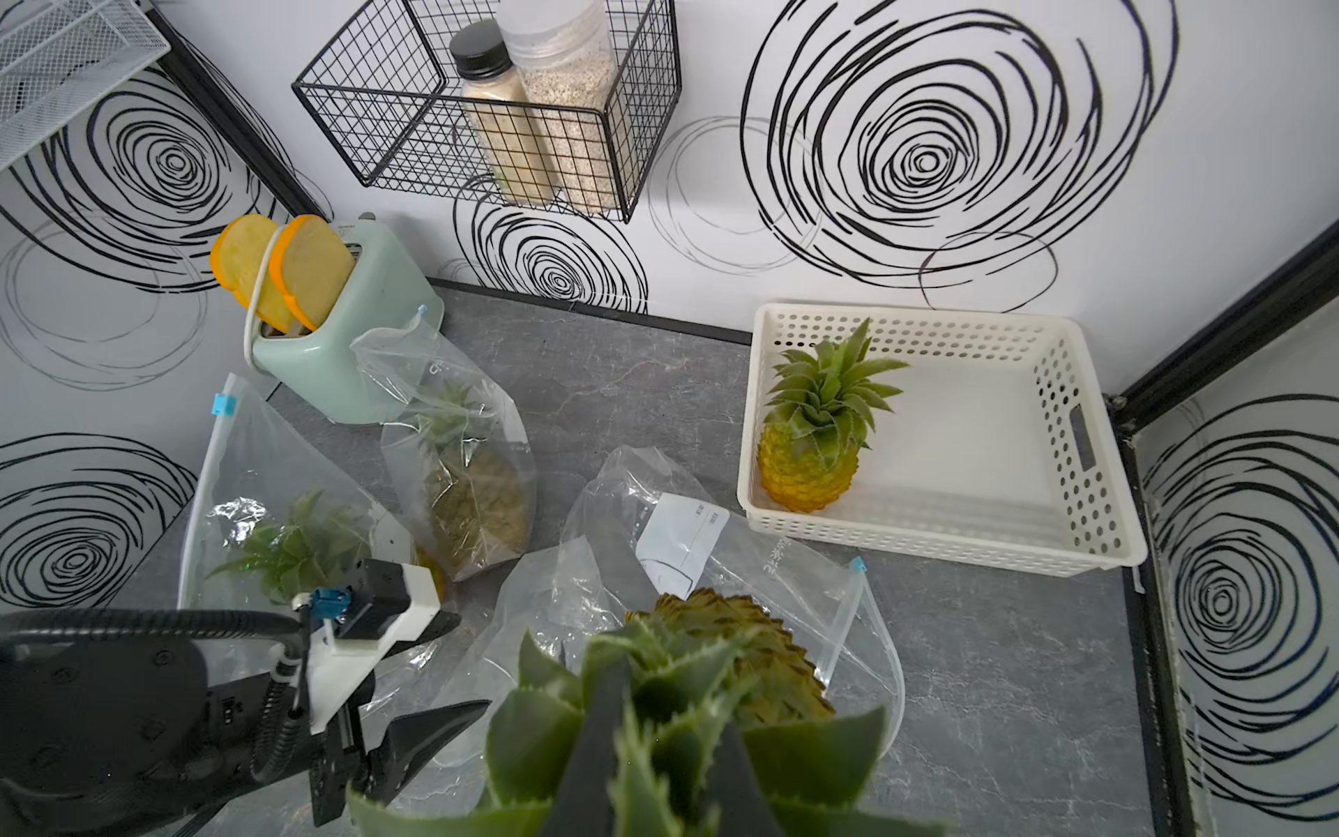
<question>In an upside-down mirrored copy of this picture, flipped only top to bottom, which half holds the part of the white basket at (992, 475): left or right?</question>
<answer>right</answer>
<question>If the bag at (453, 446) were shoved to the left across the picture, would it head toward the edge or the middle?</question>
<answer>the edge</answer>
